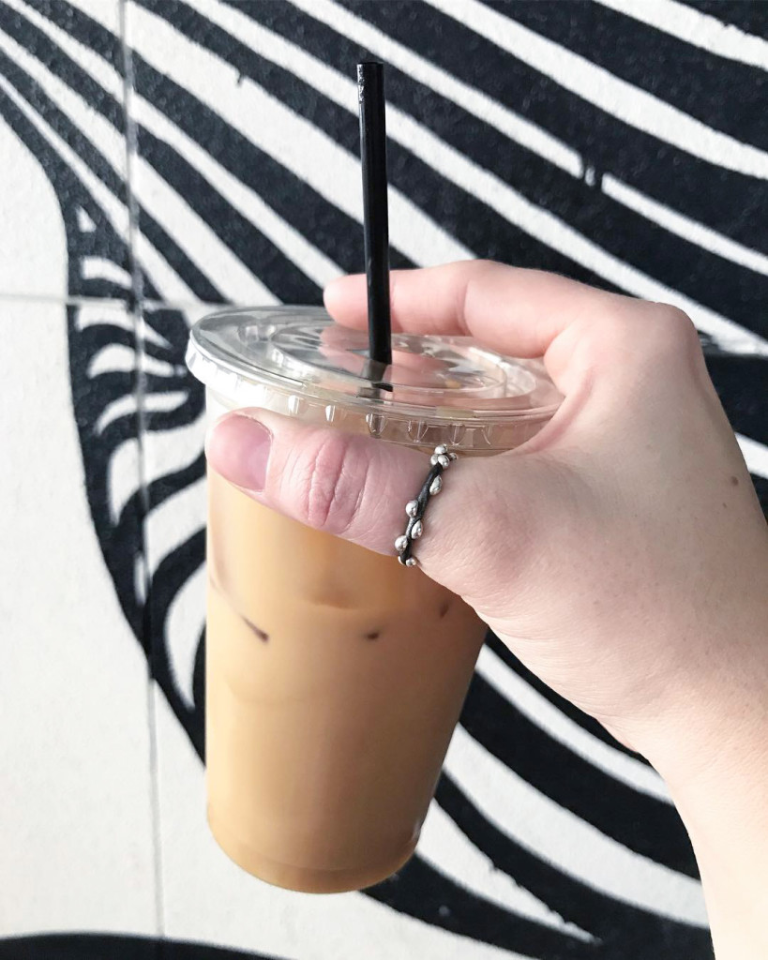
- the plastic lid at (359, 401) or the silver ring at (421, 504) larger: the plastic lid
- distance from camera to the silver ring at (421, 504): 9 inches
- the clear plastic cup at (336, 605) tip-to-tip length: 6 inches
